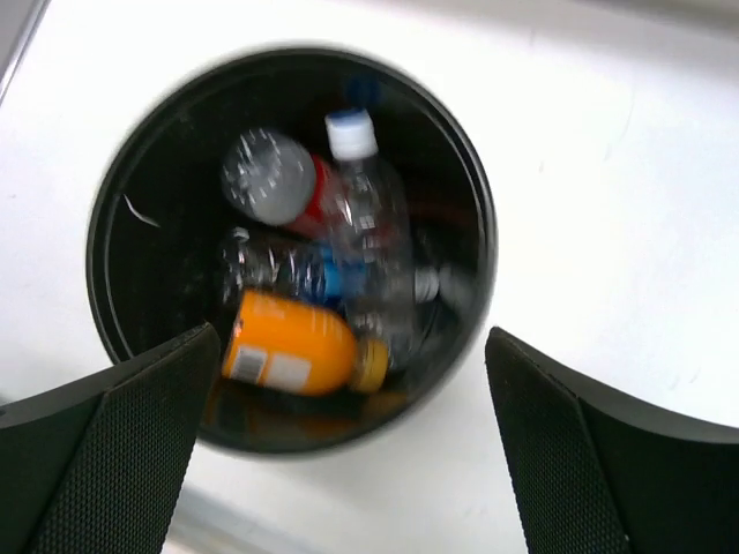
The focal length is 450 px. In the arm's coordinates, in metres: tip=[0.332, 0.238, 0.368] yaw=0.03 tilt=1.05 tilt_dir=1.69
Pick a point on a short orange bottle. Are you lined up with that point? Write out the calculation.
Short orange bottle: pixel (293, 346)
Where the gripper would land if it went straight down: (406, 348)
Offset right in the picture ≈ -0.075 m
Offset up in the picture ≈ -0.001 m
Picture right, in the arm's axes = (cos(yaw), sin(yaw)) = (cos(0.03), sin(0.03)) = (1.000, 0.030)
Picture up, in the arm's axes = (-sin(yaw), cos(yaw)) = (-0.030, 1.000)
Move = offset right × picture right + offset up × picture up = -0.075 × (1.000, 0.030) + (-0.001) × (-0.030, 1.000) = (-0.075, -0.003) m
New position = tip + move = (0.332, 0.238) + (-0.075, -0.003) = (0.257, 0.235) m
Distance to move = √((-0.075)² + (-0.003)²) = 0.075 m
Lined up (within 0.02 m)? 0.075 ≥ 0.02, so no
